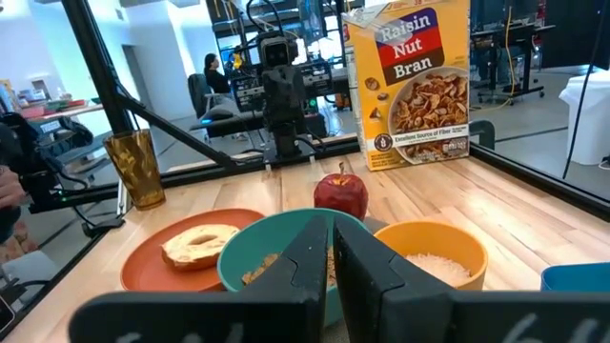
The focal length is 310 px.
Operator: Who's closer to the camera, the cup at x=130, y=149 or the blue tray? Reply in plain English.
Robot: Comparing the cup at x=130, y=149 with the blue tray, the nearer to the camera is the blue tray.
